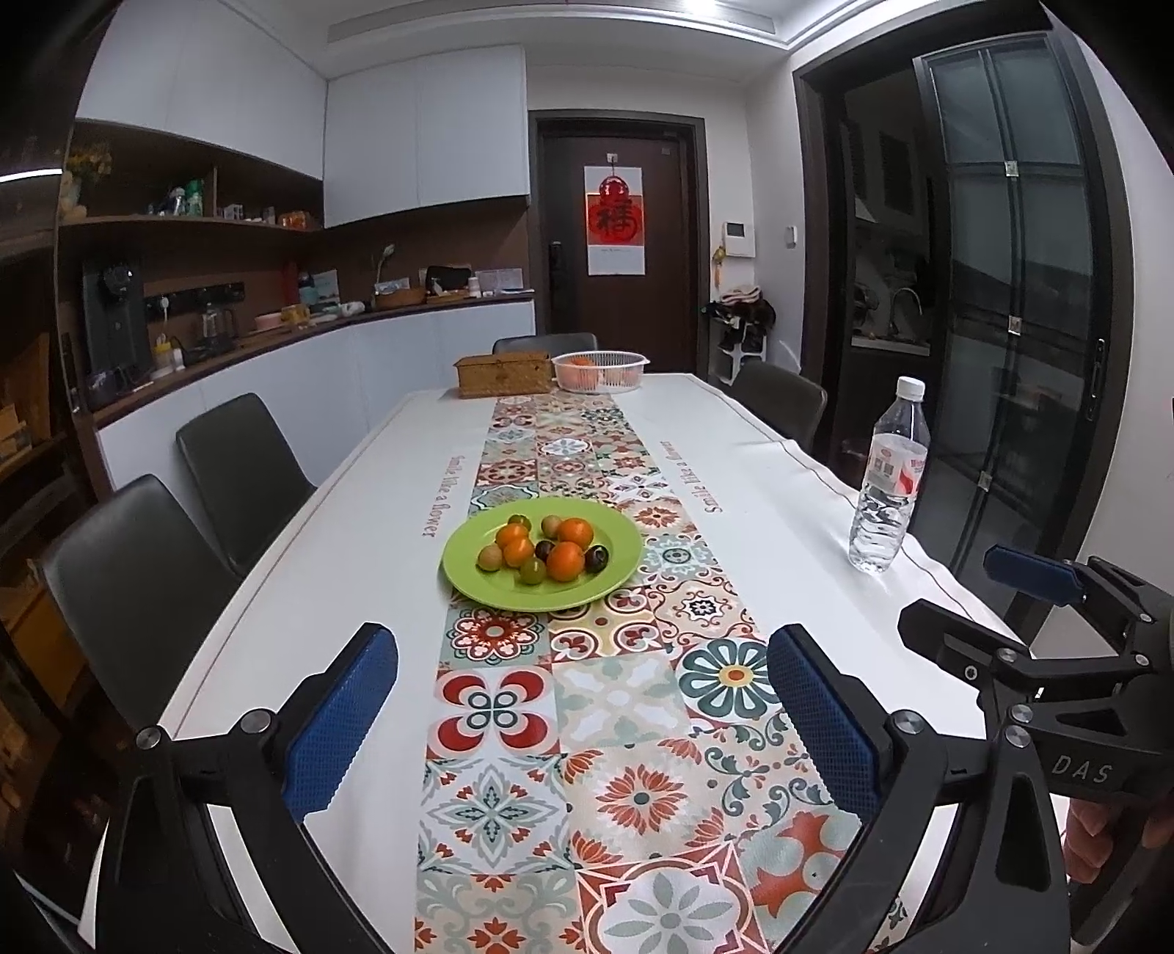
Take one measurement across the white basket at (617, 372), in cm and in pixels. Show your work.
True span ≈ 23.6 cm
Opposite edges: (555, 372), (643, 372)
Span in pixels = 643 − 555 = 88 px
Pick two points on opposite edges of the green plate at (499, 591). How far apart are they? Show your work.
True span ≈ 21.5 cm
Opposite edges: (443, 554), (640, 554)
Span in pixels = 640 − 443 = 197 px
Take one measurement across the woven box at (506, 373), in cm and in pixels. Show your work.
True span ≈ 25.0 cm
Opposite edges: (459, 377), (551, 371)
Span in pixels = √((551 − 459)² + (377 − 371)²) = 92 px
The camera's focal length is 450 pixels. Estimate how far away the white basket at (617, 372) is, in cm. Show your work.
Distance from the camera = focal length × true span ÷ span in pixels = 450 × 23.6 ÷ 88 = 120.7 cm
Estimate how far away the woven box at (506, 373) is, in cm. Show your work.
Distance from the camera = focal length × true span ÷ span in pixels = 450 × 25.0 ÷ 92 = 122.3 cm
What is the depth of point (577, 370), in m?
1.148
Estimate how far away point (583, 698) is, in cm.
33.0
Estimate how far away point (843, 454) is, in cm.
203.0
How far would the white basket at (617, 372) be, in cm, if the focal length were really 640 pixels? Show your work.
Distance from the camera = focal length × true span ÷ span in pixels = 640 × 23.6 ÷ 88 = 171.6 cm
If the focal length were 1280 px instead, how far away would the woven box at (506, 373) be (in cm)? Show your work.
Distance from the camera = focal length × true span ÷ span in pixels = 1280 × 25.0 ÷ 92 = 347.8 cm
